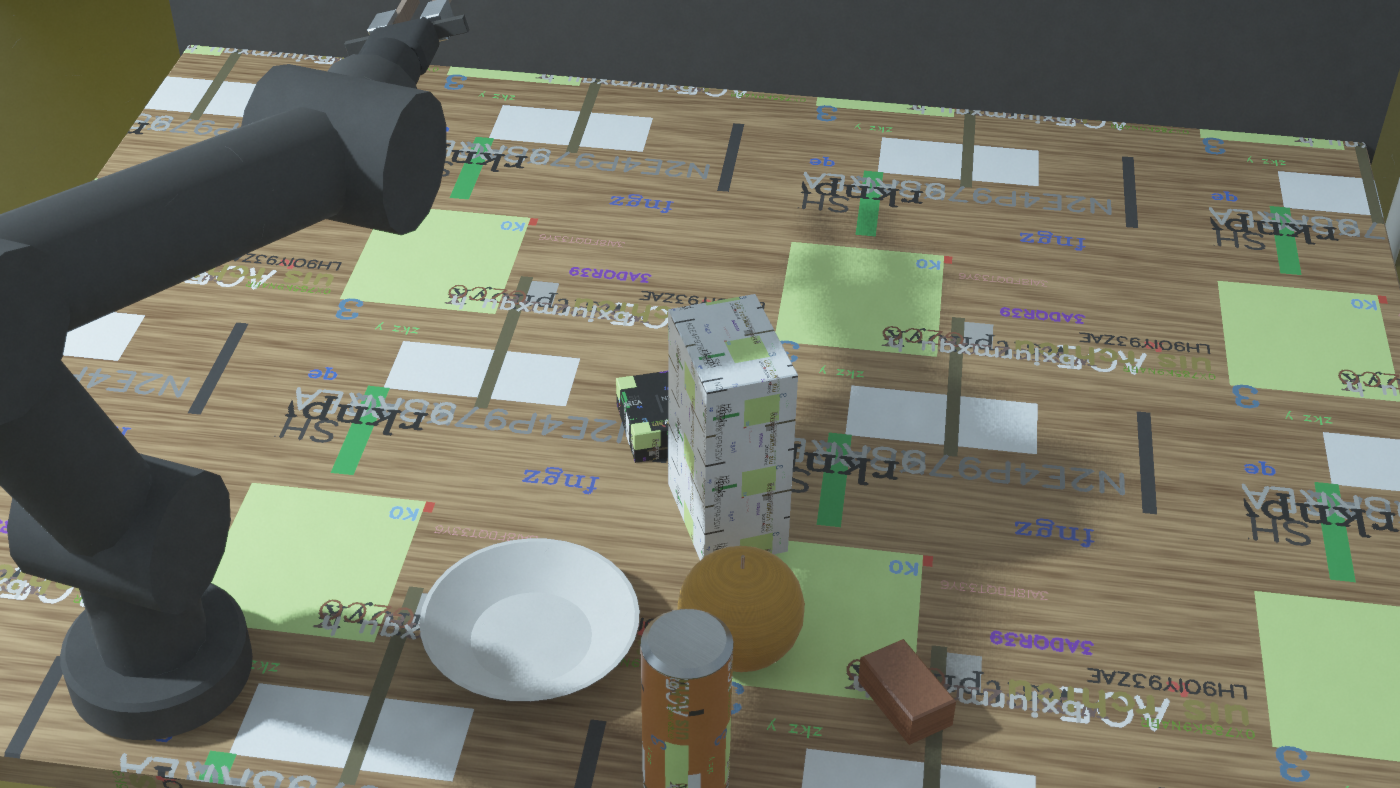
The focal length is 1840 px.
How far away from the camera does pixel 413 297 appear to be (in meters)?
1.506

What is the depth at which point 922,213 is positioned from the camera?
1.604 metres

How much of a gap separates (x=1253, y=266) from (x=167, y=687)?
3.088 feet

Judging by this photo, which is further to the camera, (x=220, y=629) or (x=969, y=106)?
(x=969, y=106)

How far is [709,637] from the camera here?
1049mm

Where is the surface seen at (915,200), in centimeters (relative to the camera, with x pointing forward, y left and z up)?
(161.9, -19.0, 17.0)

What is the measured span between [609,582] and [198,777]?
0.955 ft

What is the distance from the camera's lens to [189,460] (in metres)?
1.354

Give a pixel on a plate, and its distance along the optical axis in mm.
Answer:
(529,619), 1233 mm

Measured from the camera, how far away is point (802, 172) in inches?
64.97

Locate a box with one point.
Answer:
[730,425]

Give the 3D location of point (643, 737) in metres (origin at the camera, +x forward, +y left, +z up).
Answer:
(1.096, 0.034, -0.205)

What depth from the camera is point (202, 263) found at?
1008mm

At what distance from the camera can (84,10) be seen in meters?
3.094

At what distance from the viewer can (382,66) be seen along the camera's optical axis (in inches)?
45.76

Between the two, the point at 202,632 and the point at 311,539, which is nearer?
the point at 202,632

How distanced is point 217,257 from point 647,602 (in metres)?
0.395

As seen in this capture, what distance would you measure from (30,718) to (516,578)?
32.3 centimetres

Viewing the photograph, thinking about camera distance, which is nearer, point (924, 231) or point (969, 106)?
point (924, 231)
